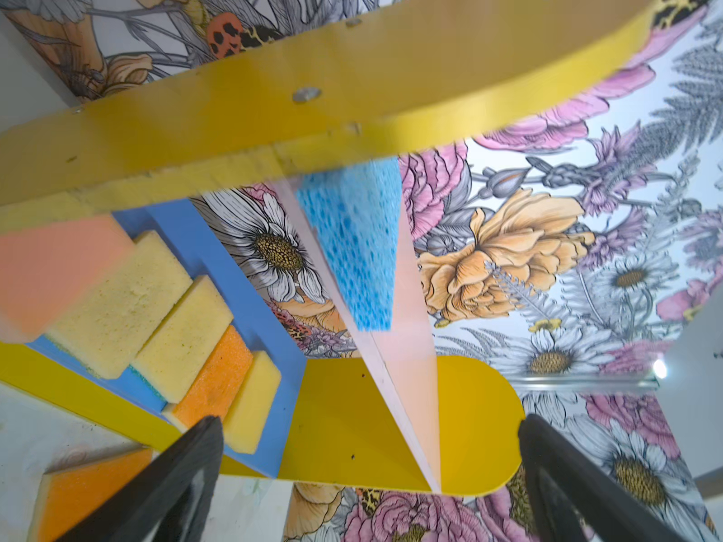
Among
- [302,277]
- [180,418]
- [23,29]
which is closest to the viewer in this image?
[180,418]

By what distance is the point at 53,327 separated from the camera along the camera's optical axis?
23.9cm

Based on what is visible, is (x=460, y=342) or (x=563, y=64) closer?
(x=563, y=64)

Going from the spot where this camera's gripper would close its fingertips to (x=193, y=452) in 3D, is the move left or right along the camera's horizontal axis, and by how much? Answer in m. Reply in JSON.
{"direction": "left", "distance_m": 0.046}

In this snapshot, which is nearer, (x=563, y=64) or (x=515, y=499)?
(x=563, y=64)

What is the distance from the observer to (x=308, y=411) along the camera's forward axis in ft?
1.893

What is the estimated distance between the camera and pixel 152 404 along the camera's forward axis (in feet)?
1.074

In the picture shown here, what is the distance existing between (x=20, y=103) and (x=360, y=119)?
0.481 m

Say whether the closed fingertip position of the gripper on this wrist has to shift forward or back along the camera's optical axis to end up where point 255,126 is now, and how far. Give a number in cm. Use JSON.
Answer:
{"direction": "forward", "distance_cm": 2.0}

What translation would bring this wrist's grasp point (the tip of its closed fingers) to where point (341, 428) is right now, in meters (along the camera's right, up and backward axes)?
(-0.036, -0.207, -0.443)

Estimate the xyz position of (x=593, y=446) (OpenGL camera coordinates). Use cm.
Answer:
(57.9, -40.9, -75.0)

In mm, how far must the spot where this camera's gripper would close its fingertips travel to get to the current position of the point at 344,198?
72

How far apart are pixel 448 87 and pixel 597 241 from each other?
1.843ft

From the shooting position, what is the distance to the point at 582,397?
0.819 m

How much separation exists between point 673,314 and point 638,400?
29.4 centimetres

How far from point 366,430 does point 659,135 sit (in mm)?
577

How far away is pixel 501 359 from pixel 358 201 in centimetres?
84.7

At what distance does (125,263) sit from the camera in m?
0.287

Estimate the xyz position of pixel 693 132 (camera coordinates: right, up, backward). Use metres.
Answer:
(0.419, 0.163, -0.362)

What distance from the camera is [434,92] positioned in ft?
0.297

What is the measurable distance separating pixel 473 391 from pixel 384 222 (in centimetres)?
45.5

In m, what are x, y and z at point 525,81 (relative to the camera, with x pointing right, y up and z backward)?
(0.046, 0.050, -0.082)

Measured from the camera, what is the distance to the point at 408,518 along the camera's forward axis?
78.3cm

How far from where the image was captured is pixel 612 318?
64.7cm

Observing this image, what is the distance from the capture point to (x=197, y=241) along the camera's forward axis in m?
0.390

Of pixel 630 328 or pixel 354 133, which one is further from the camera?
pixel 630 328

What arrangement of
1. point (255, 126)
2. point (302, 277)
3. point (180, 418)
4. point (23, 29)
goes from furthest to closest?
point (302, 277)
point (23, 29)
point (180, 418)
point (255, 126)
